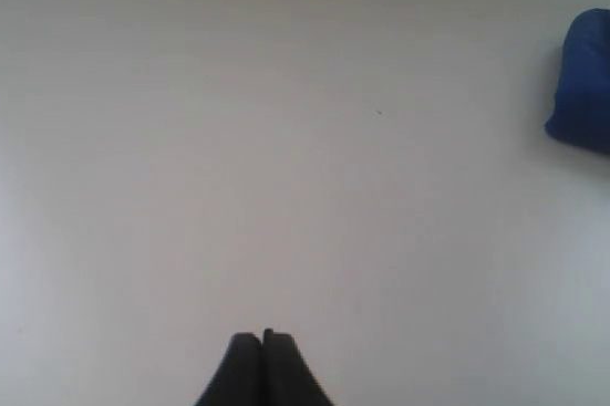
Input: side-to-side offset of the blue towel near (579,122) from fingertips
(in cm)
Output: 19.8 cm right
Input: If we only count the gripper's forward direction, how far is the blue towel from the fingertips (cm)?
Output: 23.9 cm
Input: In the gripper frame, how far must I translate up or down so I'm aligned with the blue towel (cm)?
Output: 1.4 cm up
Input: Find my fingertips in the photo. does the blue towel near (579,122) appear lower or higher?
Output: higher
